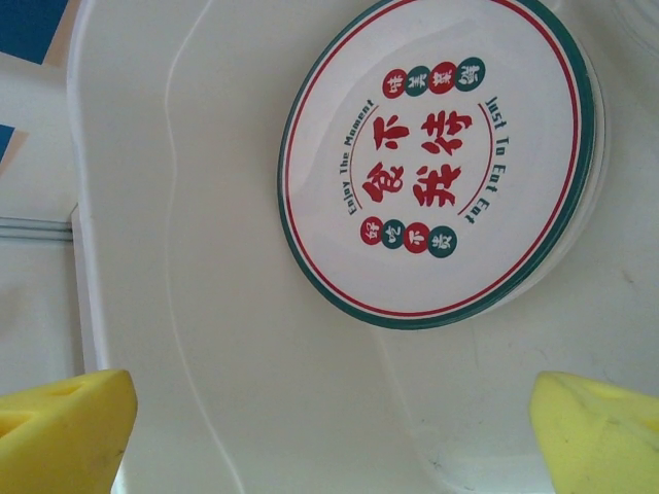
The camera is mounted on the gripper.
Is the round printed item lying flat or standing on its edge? Lying flat
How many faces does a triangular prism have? A triangular prism has five faces.
Under 48 cm from the camera, the spot at [512, 362]? Return a boolean. true
Is it the case that the spot at [66, 145] lies farther from the camera than the spot at [231, 296]? Return a boolean. true
Please identify which of the spot at [530, 79] and the spot at [508, 359] is nearest the camera. the spot at [530, 79]
Tell me how far into the scene the point @ [432, 154] sits, measured from the camera. Use cm. 21.5 cm
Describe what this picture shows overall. A round white item with a green and red rim, printed with Chinese characters and English words, lies on a smooth off-white surface. Two yellow gripper fingers come in at the lower left and lower right corners. Part of a pale background with some blue patches shows along the left side.
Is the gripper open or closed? The gripper is open.
